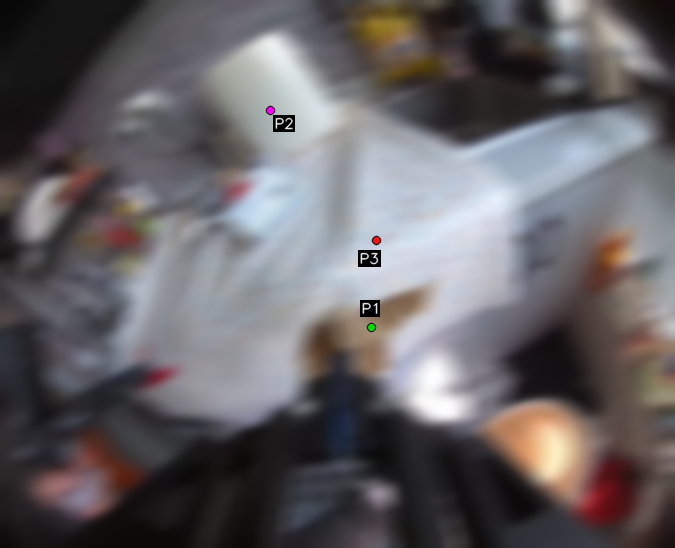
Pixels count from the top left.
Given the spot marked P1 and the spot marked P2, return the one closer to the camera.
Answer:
The spot marked P1
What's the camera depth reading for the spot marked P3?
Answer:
24.5 centimetres
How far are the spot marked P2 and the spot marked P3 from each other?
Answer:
34.2 centimetres
